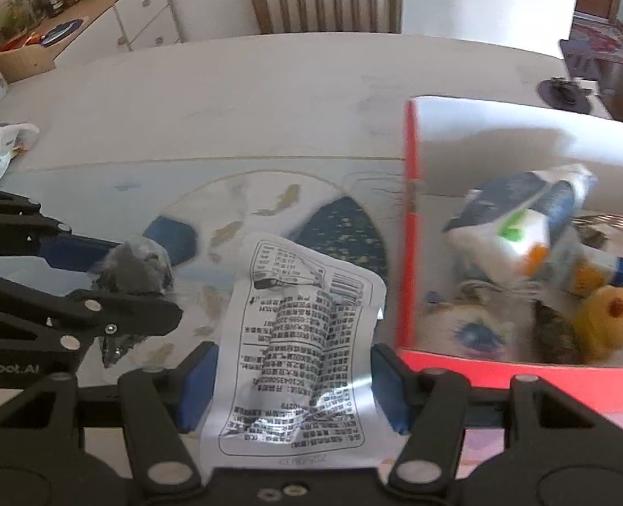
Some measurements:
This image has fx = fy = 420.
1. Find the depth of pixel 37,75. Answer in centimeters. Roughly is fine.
71 centimeters.
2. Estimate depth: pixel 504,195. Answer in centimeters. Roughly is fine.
27 centimeters.
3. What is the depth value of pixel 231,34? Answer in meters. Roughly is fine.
1.26 meters.
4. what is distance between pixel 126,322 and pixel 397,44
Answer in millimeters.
562 millimeters.
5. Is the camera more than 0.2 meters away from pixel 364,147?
Yep.
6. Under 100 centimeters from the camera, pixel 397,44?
Yep.
